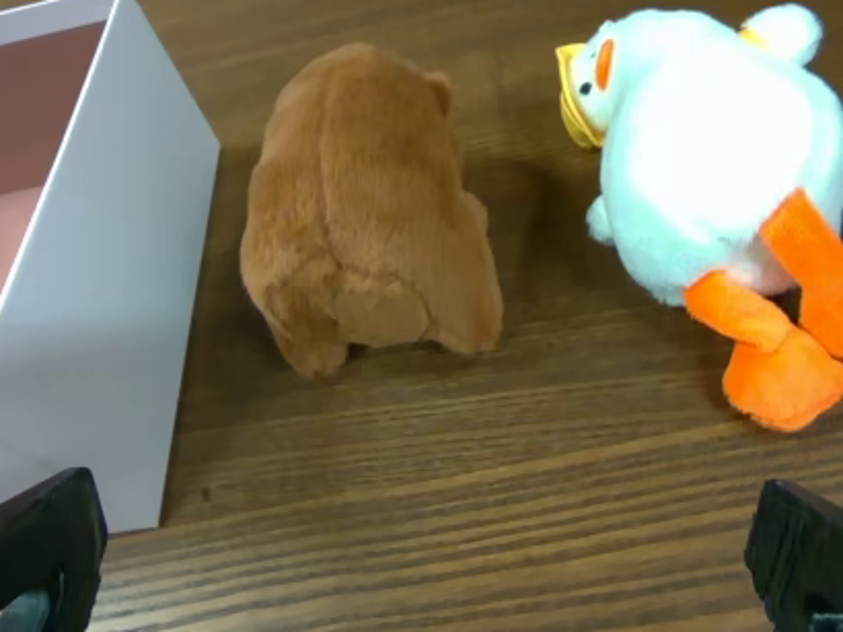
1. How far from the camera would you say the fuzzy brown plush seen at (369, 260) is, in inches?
7.7 in
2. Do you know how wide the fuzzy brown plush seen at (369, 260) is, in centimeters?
6.8 cm
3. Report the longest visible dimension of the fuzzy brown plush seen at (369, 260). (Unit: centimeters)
9.7 cm
